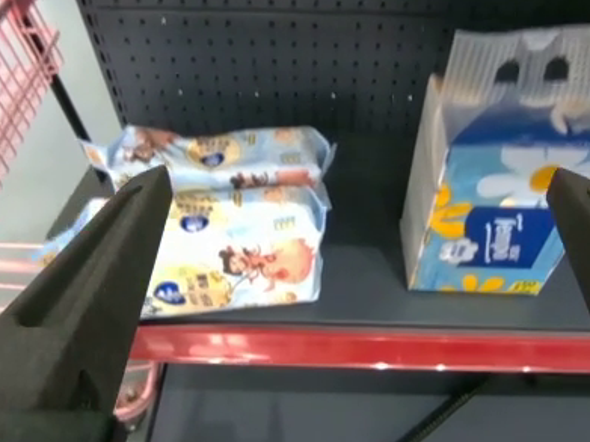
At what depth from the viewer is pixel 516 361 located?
0.503m

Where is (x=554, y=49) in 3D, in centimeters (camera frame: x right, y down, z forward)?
(19.7, -13.0, 35.9)

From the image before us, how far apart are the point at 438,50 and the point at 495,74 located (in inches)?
8.43

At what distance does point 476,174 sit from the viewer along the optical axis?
38.2 cm

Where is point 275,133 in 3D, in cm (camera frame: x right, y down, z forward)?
(-2.0, -9.4, 53.0)

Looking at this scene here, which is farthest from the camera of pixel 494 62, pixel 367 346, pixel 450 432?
pixel 450 432

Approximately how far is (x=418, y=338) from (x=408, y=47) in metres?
0.334

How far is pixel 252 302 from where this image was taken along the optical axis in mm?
485

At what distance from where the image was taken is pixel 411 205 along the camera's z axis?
1.684 ft

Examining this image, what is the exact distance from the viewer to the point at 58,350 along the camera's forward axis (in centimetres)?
7.4

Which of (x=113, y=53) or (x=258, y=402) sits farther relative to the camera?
(x=258, y=402)

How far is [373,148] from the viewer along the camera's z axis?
2.160 ft

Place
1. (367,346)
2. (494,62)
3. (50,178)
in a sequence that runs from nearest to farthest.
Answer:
1. (494,62)
2. (367,346)
3. (50,178)

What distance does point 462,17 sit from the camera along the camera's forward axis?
1.780 feet

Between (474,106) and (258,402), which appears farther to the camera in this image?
(258,402)

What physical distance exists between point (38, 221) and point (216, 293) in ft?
2.989

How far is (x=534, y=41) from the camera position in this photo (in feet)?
1.161

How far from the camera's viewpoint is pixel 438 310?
19.88 inches

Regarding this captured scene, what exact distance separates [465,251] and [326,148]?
17.4cm

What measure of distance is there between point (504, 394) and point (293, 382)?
369 millimetres

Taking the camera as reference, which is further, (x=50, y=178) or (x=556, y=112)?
(x=50, y=178)

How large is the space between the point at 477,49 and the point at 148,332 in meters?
0.388

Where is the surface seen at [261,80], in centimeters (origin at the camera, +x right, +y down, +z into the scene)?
(-4.1, -17.9, 62.8)
